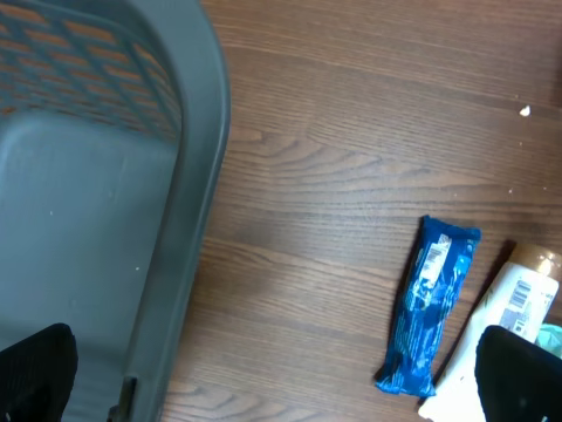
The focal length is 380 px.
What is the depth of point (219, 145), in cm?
13.2
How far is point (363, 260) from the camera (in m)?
0.41
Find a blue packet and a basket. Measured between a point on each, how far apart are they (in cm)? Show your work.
Blue packet: pixel (447, 242), depth ~ 38.5 cm
Basket: pixel (62, 95), depth ~ 33.0 cm
Difference in the image plane ~ 38.5 cm
Depth difference = 38.5 - 33.0 = 5.5 cm
Total distance = sqrt(difference in the image plane**2 + depth difference**2) = sqrt(38.5**2 + 5.5**2) = 38.9 cm
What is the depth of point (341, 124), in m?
0.41
